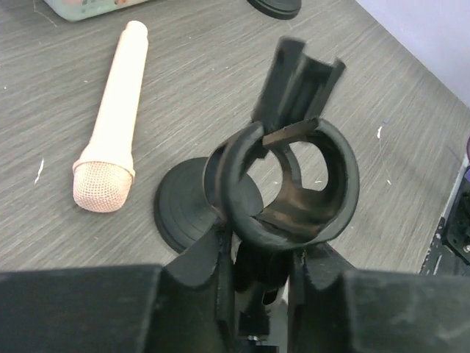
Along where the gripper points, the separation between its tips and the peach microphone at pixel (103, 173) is 9 centimetres.
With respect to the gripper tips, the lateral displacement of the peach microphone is 13 centimetres to the left.
